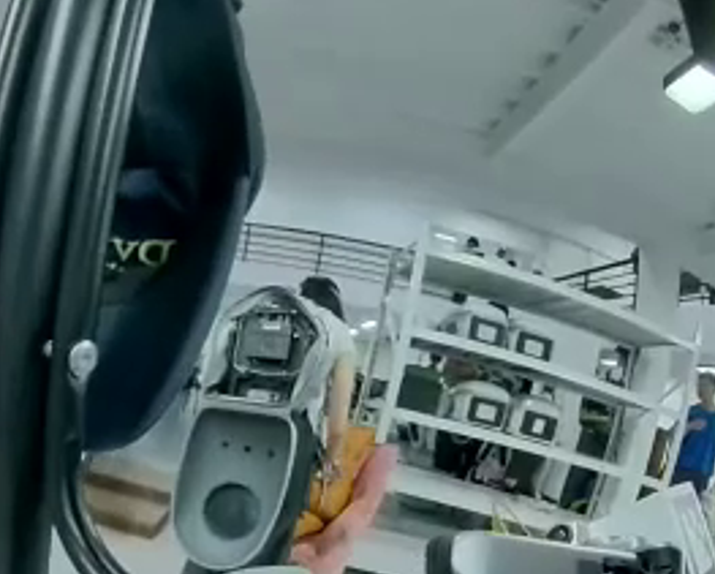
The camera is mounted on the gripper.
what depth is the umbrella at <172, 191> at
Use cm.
About 18 cm from the camera.
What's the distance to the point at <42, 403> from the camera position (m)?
The camera is 0.10 m from the point at <42, 403>.
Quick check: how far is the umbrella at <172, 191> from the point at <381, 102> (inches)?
About 116 in, straight-line.
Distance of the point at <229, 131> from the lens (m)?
Looks like 0.17 m.
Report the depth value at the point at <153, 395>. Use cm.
It's roughly 13 cm from the lens.
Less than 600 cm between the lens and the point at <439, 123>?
yes
